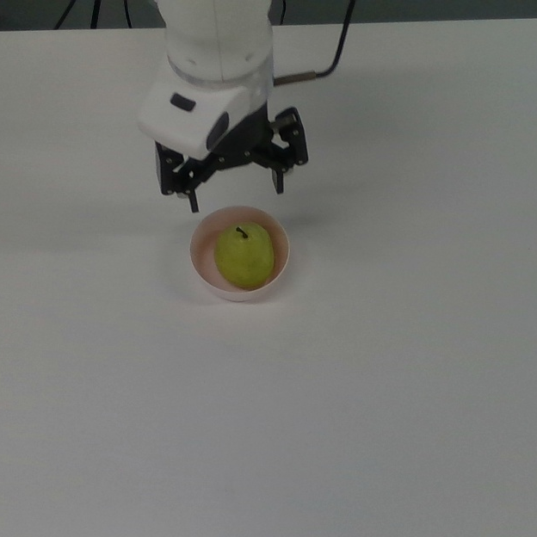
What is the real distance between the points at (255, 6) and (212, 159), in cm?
19.7
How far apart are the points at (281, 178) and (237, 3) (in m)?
0.266
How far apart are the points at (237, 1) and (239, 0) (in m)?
0.001
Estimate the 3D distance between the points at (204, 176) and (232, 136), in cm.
8.3
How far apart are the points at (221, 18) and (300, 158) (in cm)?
23.9
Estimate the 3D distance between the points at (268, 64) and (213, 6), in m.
0.091
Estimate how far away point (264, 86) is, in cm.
63.9
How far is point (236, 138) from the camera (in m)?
0.680
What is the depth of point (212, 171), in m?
0.746
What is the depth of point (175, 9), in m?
0.551
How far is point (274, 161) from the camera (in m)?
0.757
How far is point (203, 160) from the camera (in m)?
0.736
